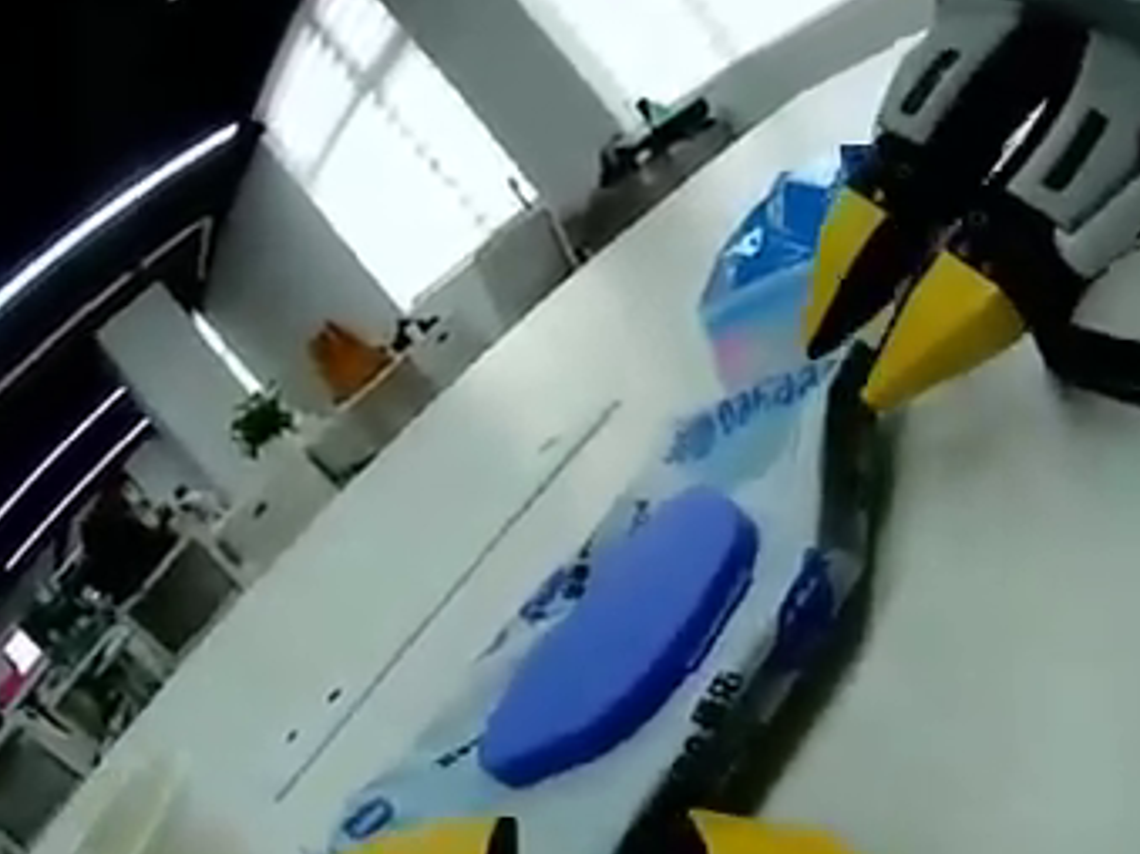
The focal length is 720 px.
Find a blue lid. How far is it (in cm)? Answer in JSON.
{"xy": [633, 627], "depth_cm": 18.7}
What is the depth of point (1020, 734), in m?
0.113
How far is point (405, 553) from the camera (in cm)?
46.9
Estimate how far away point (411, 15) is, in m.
2.731
